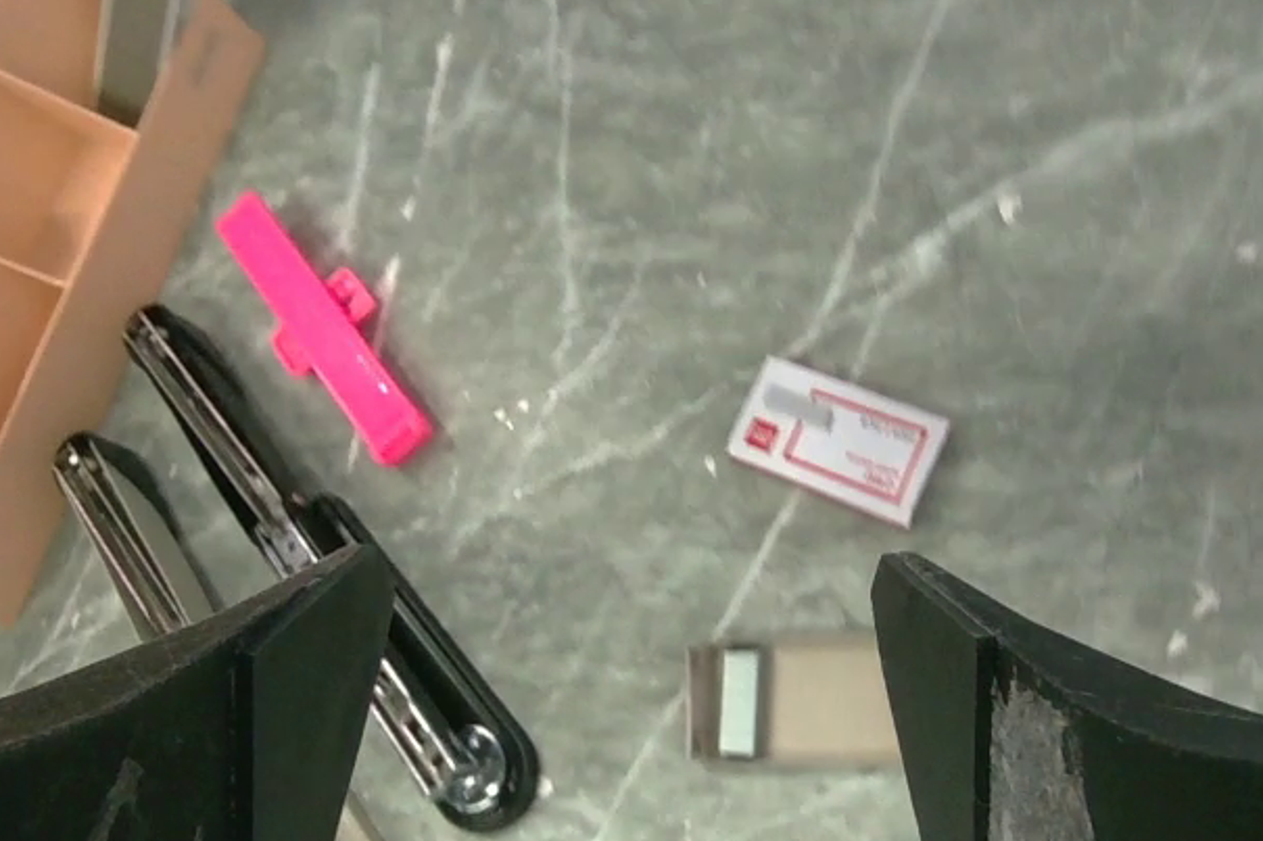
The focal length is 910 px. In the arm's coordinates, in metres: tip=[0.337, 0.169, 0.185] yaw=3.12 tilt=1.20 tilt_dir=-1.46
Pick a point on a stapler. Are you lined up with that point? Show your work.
Stapler: at (462, 743)
Spot straight below the gripper: (815, 660)
Gap right in the picture: about -0.125 m
Gap up in the picture: about -0.027 m
Picture right, in the arm's axes = (cos(yaw), sin(yaw)) = (cos(3.12), sin(3.12)) = (-1.000, 0.022)
Picture up, in the arm's axes = (-sin(yaw), cos(yaw)) = (-0.022, -1.000)
Move = gap right * picture right + gap up * picture up = -0.125 * (-1.000, 0.022) + (-0.027) * (-0.022, -1.000) = (0.126, 0.024) m
Target = tip + move = (0.337, 0.169) + (0.126, 0.024) = (0.463, 0.193) m
Distance to move = sqrt(0.126^2 + 0.024^2) = 0.128 m
Lined up (within 0.02 m)? 0.128 >= 0.02, so no
